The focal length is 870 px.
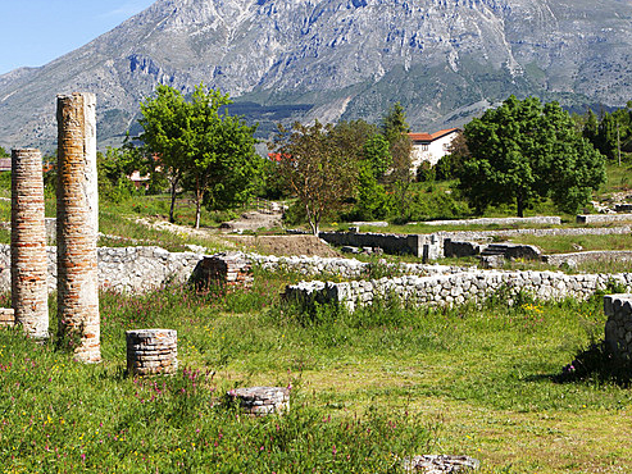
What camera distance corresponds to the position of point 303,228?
4851cm

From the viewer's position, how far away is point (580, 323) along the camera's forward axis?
17.3 meters

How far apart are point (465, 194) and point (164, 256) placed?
4348cm

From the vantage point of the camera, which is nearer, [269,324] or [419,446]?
[419,446]

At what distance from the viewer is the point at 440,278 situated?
19285 millimetres

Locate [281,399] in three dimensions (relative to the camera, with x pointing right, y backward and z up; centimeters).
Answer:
(-39, -1019, -188)

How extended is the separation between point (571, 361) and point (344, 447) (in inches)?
263

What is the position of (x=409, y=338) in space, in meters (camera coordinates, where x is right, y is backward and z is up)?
(1.74, -16.08, -1.88)

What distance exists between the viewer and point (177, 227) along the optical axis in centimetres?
3964

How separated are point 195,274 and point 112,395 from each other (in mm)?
11822

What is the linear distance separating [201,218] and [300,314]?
41.5 metres

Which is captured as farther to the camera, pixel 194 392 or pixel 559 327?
pixel 559 327

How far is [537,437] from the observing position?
953cm

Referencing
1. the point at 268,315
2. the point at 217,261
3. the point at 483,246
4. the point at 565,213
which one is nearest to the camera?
the point at 268,315

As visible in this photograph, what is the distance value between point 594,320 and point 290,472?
11.6 meters

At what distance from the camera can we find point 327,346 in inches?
625

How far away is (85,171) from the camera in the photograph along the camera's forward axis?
1416 cm

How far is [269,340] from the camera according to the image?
52.1 feet

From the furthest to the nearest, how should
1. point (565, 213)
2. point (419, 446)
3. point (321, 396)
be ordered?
point (565, 213)
point (321, 396)
point (419, 446)

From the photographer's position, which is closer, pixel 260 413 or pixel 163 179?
pixel 260 413

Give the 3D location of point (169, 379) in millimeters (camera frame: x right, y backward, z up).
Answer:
(-1862, -11312, -1825)

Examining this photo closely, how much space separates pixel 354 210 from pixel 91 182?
4791 centimetres

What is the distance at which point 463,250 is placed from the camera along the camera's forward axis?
31.6 meters
